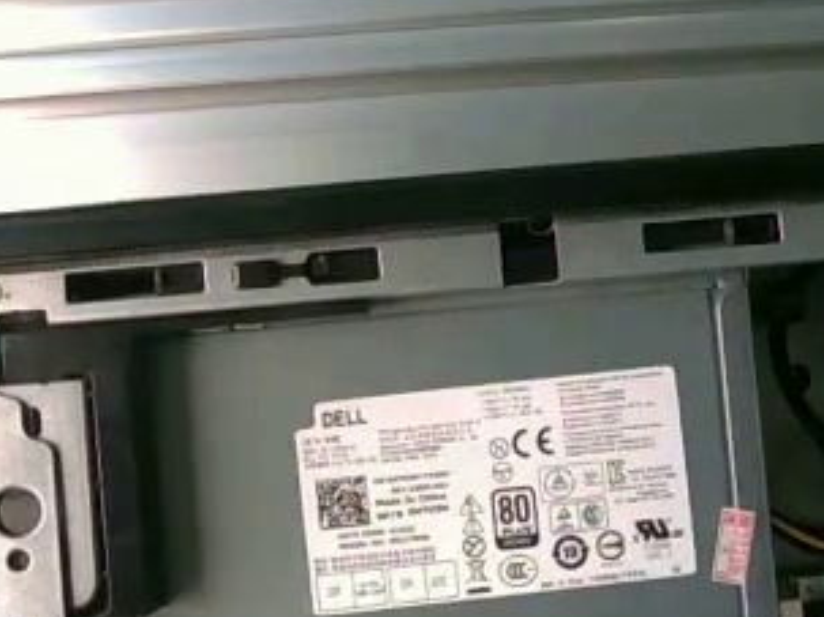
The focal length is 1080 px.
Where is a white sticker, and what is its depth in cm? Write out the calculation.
Location: (515, 487)
Edges: (304, 512), (682, 471)
Size in the image = sqrt((682 - 304)^2 + (512 - 471)^2) = 380 px
Actual size ≈ 7.7 cm
Distance from the camera = focal length * actual size / size in the image = 1080 * 7.7 / 380 = 21.9 cm
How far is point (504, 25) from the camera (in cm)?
38.0
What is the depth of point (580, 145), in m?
0.38
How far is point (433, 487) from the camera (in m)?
0.22
